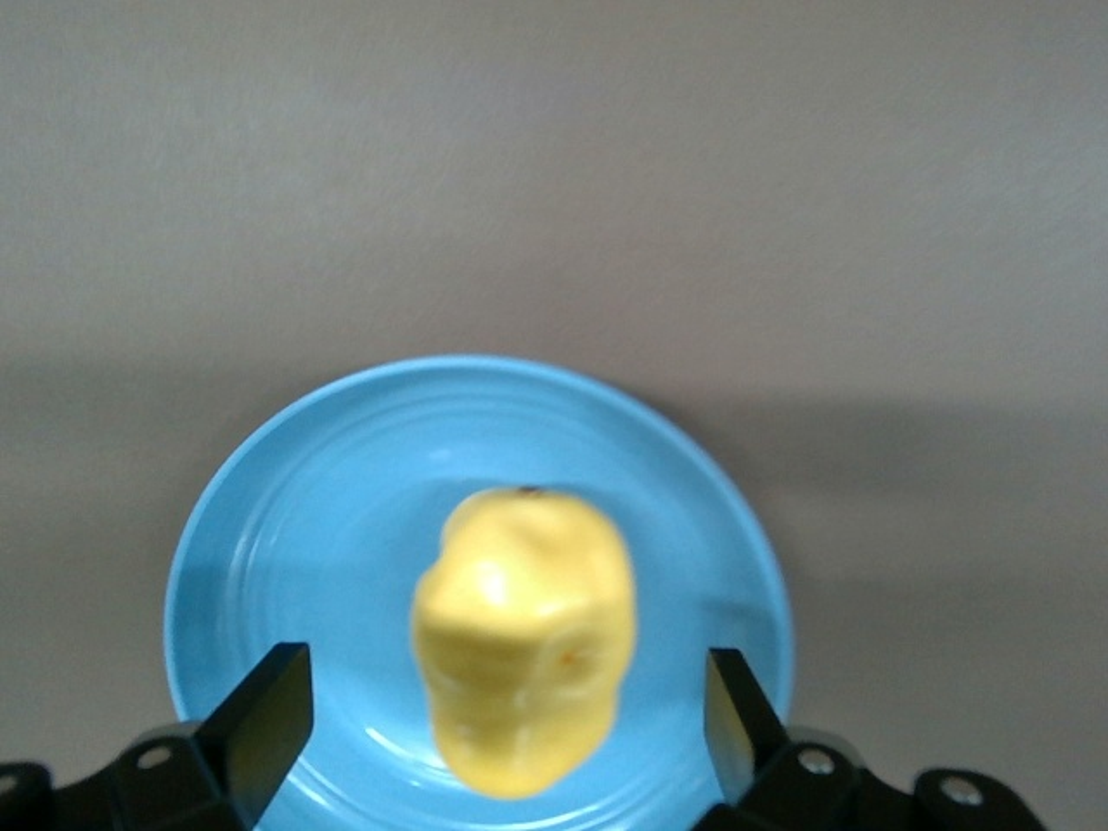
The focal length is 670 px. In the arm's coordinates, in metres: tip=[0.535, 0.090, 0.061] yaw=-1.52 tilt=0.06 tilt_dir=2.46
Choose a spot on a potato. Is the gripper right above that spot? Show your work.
Potato: at (523, 631)
Going straight down, the gripper lands at: (518, 640)
Error right in the image ≈ 0.002 m
Error up in the image ≈ 0.002 m
Image right, in the arm's axes = (cos(yaw), sin(yaw)) = (cos(-1.52), sin(-1.52)) = (0.051, -0.999)
Image up, in the arm's axes = (-sin(yaw), cos(yaw)) = (0.999, 0.051)
Move = error right · image right + error up · image up = 0.002 · (0.051, -0.999) + 0.002 · (0.999, 0.051) = (0.002, -0.002) m
New position = tip + move = (0.535, 0.090) + (0.002, -0.002) = (0.537, 0.088) m
Distance to move = √(0.002² + (-0.002)²) = 0.003 m
Lined up (within 0.02 m)? 0.003 < 0.02, so yes
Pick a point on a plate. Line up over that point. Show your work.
Plate: at (296, 520)
Going straight down, the gripper lands at: (518, 640)
Error right in the image ≈ -0.076 m
Error up in the image ≈ 0.018 m
Image right, in the arm's axes = (cos(yaw), sin(yaw)) = (cos(-1.52), sin(-1.52)) = (0.051, -0.999)
Image up, in the arm's axes = (-sin(yaw), cos(yaw)) = (0.999, 0.051)
Move = error right · image right + error up · image up = -0.076 · (0.051, -0.999) + 0.018 · (0.999, 0.051) = (0.014, 0.077) m
New position = tip + move = (0.535, 0.090) + (0.014, 0.077) = (0.549, 0.167) m
Distance to move = √(0.014² + 0.077²) = 0.078 m
Lined up before the move (within 0.02 m)? 0.078 ≥ 0.02, so no
